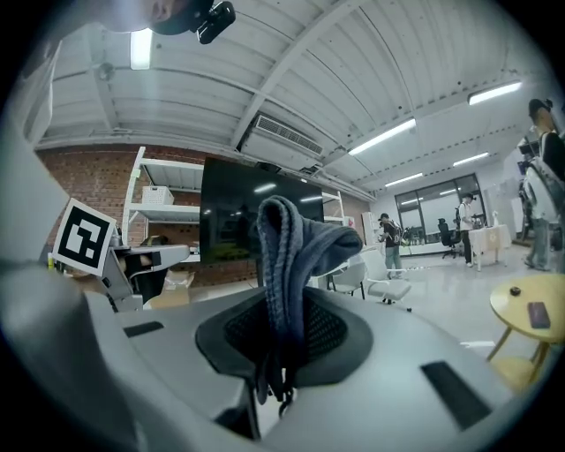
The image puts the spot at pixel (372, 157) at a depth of 273 centimetres.
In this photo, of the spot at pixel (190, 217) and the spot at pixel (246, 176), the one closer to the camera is the spot at pixel (246, 176).
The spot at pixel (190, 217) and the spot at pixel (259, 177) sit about 97 centimetres from each other.
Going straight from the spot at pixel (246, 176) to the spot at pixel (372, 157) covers 324 centimetres.
